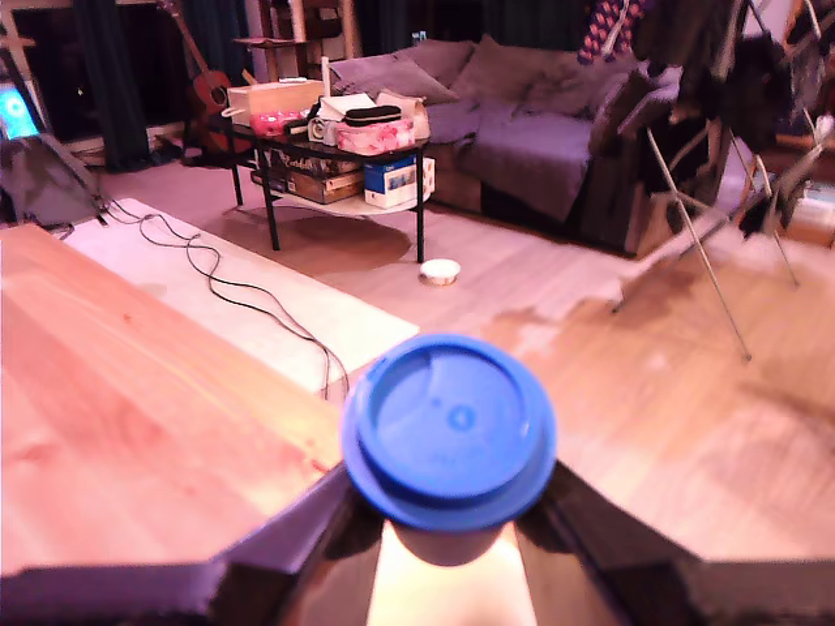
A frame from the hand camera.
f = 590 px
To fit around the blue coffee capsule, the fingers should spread 3.6 cm.
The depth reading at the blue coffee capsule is 9.6 cm.
